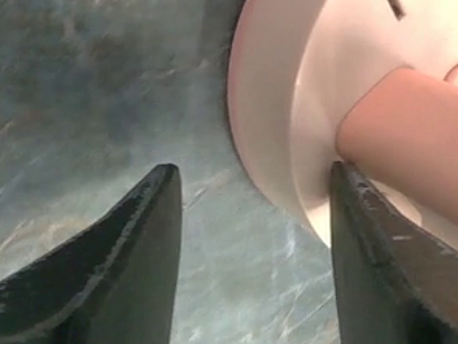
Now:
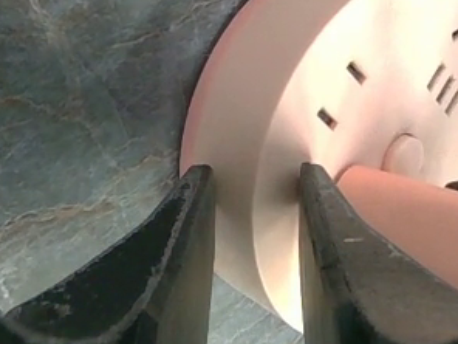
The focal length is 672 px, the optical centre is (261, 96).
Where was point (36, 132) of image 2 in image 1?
[58, 146]
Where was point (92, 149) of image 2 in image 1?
[110, 169]
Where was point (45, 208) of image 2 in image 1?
[58, 217]
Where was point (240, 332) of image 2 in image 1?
out of view
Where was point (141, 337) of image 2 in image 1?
on the gripper
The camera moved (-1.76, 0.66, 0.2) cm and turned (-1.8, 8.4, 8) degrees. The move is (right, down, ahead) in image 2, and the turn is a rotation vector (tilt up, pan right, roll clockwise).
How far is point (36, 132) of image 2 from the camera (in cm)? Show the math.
Match in image 1: (58, 146)
Lens distortion: small
Corrected for the turn = (58, 146) rotated by (1.8, -8.4, -8) degrees = (-46, 163)
Shift in x = -46 - 36 = -82 px
Pixels from centre = -46 - 261 = -307 px
Depth = (focal length * move right - pixels from centre * move ahead) / shift = (672 * (-1.76) - (-307) * 0.2) / (-82) = (-1182.72 - (-61.4)) / (-82) = -1121.32 / (-82) = 13.7 cm
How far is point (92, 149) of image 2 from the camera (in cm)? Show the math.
Match in image 1: (110, 169)
Lens distortion: small
Corrected for the turn = (110, 169) rotated by (1.8, -8.4, -8) degrees = (14, 179)
Shift in x = 14 - 92 = -78 px
Pixels from centre = 14 - 261 = -247 px
Depth = (focal length * move right - pixels from centre * move ahead) / shift = (672 * (-1.76) - (-247) * 0.2) / (-78) = (-1182.72 - (-49.4)) / (-78) = -1133.32 / (-78) = 14.5 cm
